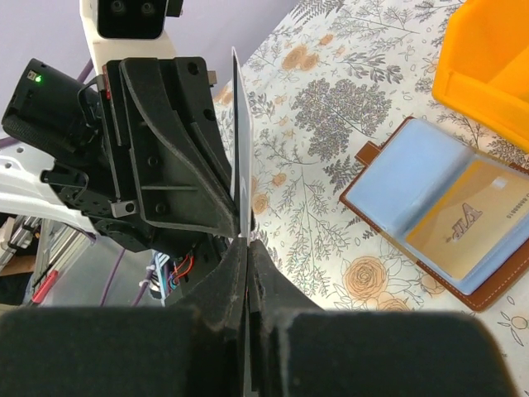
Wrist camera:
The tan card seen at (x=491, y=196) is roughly 5.2 cm across.
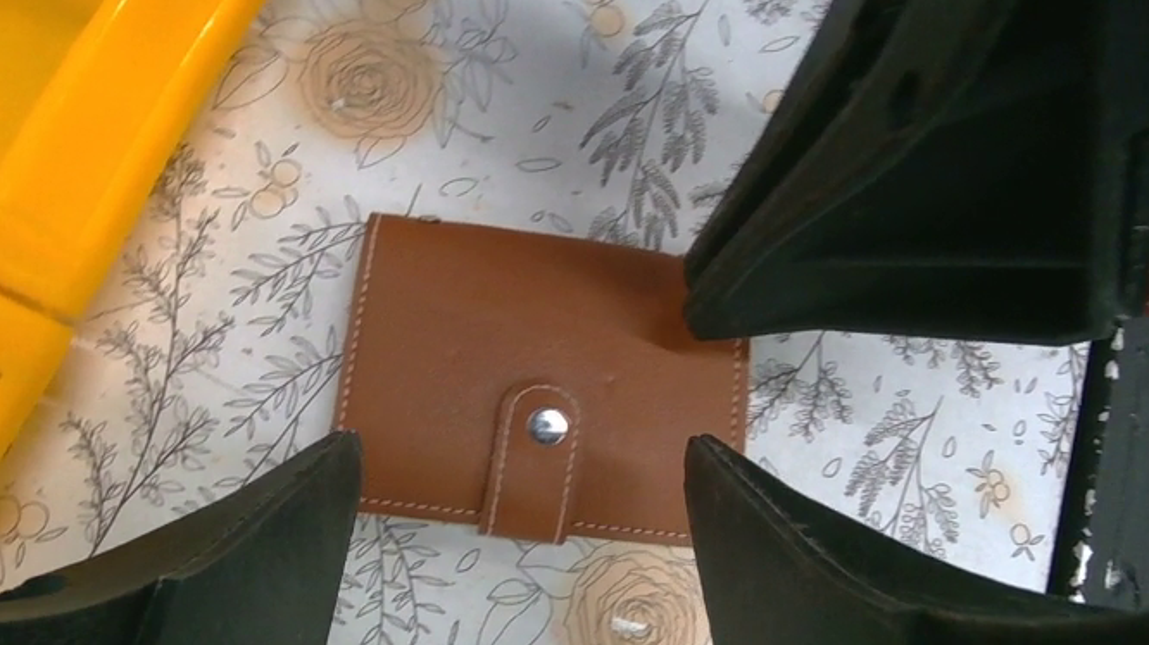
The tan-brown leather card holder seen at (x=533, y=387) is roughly 10.3 cm across.
